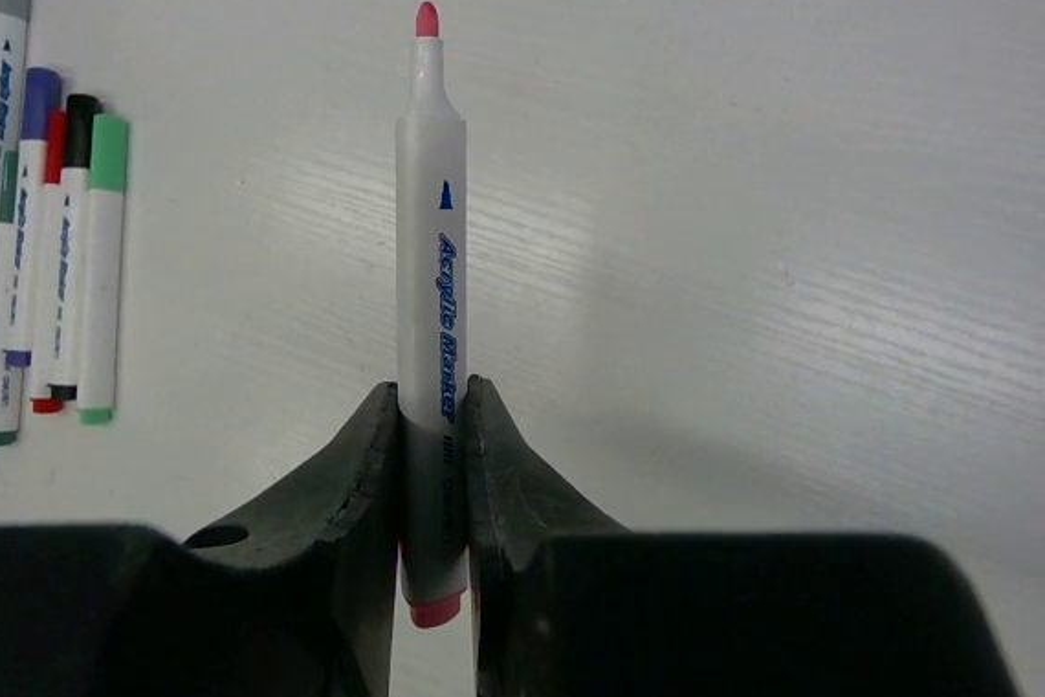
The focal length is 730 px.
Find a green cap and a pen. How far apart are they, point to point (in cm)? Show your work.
Green cap: at (110, 129), depth ~ 28.3 cm
Pen: at (431, 132), depth ~ 11.8 cm
Offset in the image plane ~ 13.9 cm
Depth offset = 28.3 - 11.8 = 16.5 cm
Total distance = sqrt(offset in the image plane**2 + depth offset**2) = sqrt(13.9**2 + 16.5**2) = 21.6 cm
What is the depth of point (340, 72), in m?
0.26
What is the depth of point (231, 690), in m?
0.05
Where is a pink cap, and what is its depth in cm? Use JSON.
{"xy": [428, 615], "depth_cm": 12.0}
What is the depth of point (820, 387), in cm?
21.1
